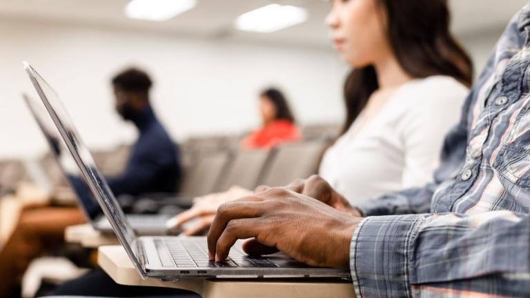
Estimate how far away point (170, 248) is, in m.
0.587
